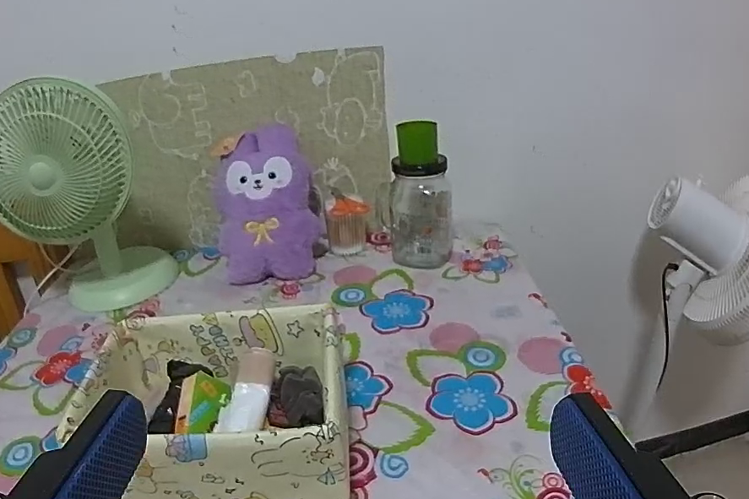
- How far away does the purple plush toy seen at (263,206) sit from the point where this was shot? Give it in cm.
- That's 67.2 centimeters.
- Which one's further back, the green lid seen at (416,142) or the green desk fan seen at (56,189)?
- The more distant is the green lid.
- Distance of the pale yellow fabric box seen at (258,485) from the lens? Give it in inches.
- The camera is 12.4 inches from the pale yellow fabric box seen at (258,485).
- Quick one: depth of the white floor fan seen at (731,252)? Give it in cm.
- The camera is 62.2 centimeters from the white floor fan seen at (731,252).
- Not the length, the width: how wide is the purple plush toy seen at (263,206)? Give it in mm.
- My estimate is 129 millimeters.
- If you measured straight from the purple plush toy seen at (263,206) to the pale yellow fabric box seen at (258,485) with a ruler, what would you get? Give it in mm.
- I'd say 418 millimeters.
